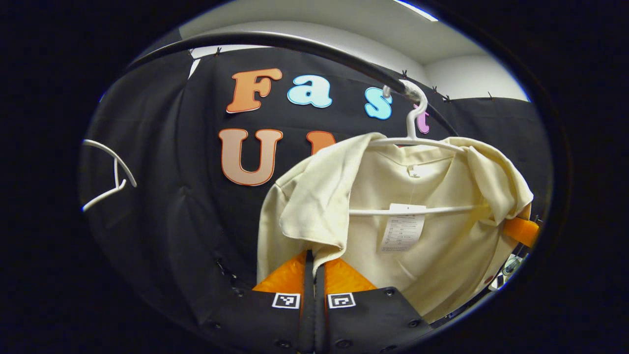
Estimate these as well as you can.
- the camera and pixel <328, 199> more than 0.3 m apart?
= no
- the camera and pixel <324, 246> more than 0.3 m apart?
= no
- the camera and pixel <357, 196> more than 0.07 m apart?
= yes
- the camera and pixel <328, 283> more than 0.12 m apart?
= no
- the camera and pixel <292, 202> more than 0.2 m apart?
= no
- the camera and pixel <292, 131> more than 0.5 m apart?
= yes
